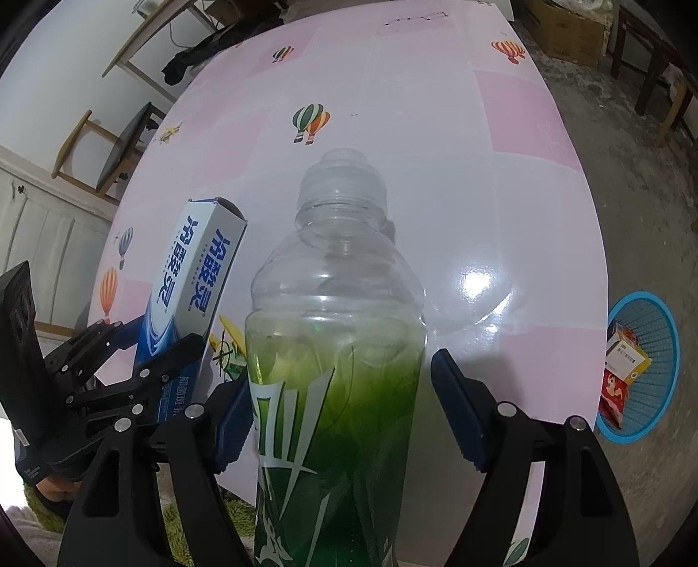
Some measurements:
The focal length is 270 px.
* **camera depth of the spot at column 457, row 325:** 4.9 inches
* **camera depth of the spot at column 432, row 219:** 5.6 inches
* **camera depth of the spot at column 546, row 345:** 4.2 inches
* **camera depth of the spot at column 233, row 162:** 9.0 inches
* **camera depth of the spot at column 244, row 450:** 5.8 inches
* **camera depth of the spot at column 247, row 492:** 5.5 inches
* **camera-to-spot at column 426, row 349 distance:** 5.0 inches
